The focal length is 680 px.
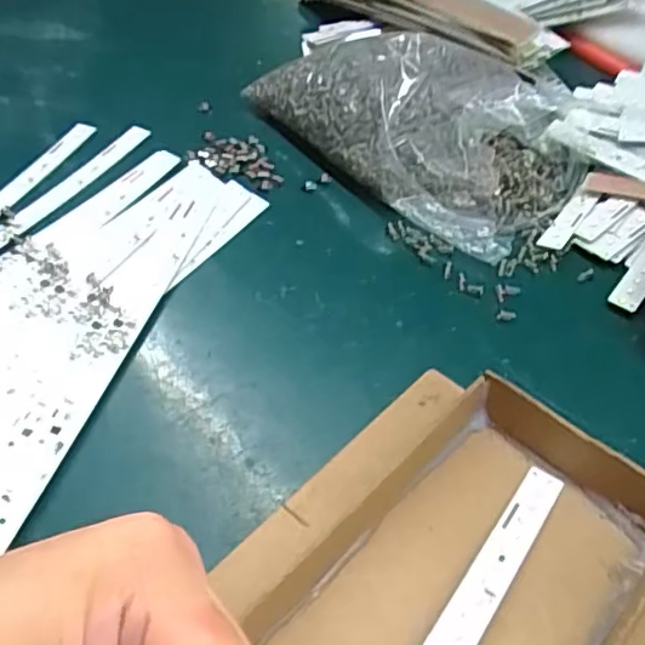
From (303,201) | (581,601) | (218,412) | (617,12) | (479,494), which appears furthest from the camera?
(617,12)

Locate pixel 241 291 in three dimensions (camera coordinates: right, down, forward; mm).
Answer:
(-53, -20, 440)

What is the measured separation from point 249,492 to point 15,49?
71.0 cm

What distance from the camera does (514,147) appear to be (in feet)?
1.754

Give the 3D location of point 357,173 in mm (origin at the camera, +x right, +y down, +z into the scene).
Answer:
(26, -112, 510)

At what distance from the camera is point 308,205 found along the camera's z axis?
1.667 ft

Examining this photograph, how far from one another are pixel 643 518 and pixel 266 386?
206mm

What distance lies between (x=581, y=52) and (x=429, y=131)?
0.273m

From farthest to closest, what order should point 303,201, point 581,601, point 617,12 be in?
1. point 617,12
2. point 303,201
3. point 581,601

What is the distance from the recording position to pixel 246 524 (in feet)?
1.077

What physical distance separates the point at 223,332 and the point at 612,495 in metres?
0.232

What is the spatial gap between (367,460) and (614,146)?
32.6 centimetres

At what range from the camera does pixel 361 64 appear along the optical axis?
1.774 ft

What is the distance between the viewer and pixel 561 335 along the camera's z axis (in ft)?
1.373

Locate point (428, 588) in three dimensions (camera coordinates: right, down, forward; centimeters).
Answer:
(4.8, 12.1, 30.6)

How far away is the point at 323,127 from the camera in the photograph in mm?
529

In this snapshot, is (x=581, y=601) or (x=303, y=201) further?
(x=303, y=201)

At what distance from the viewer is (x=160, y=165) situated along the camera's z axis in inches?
20.73

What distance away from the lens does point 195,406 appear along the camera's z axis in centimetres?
37.6

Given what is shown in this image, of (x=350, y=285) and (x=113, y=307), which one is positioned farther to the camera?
(x=350, y=285)

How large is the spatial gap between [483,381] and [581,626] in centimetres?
12.0

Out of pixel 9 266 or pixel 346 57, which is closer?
pixel 9 266

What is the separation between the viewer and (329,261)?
1.526 ft
